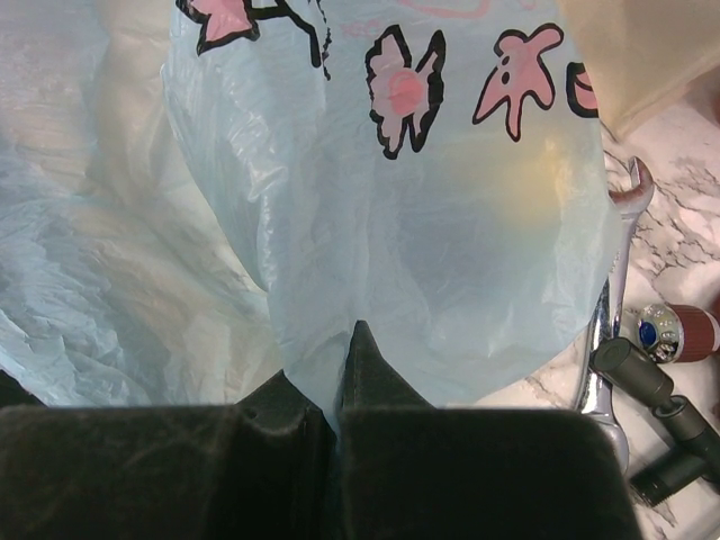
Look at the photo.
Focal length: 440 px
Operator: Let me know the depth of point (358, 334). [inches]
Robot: 4.9 inches
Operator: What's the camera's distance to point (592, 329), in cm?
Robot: 30.2 centimeters
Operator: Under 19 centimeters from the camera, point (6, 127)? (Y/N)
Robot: N
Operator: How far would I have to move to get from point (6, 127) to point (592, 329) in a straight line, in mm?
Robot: 470 millimeters
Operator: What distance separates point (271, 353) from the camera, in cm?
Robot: 32.0 centimeters
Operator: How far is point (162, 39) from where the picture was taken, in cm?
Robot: 34.3 centimeters
